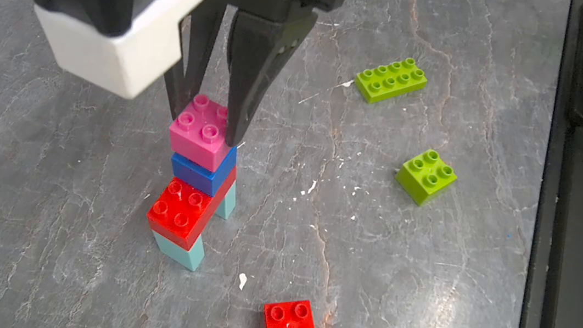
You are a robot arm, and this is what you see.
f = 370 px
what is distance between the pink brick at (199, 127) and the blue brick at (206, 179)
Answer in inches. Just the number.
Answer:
1.3
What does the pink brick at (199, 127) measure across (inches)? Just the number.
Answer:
1.3
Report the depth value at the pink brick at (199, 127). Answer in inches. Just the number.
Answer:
8.4
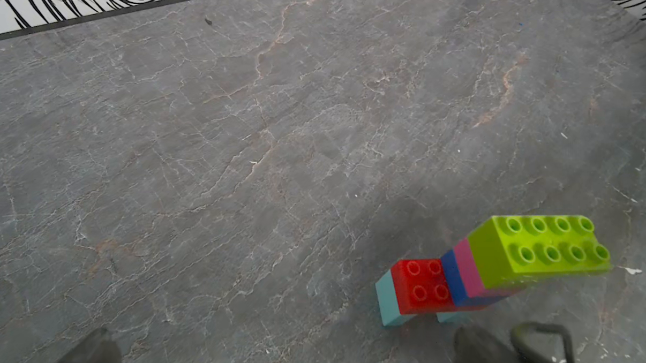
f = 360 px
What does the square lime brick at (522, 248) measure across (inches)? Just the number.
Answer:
1.3
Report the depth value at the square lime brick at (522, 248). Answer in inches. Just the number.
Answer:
7.9
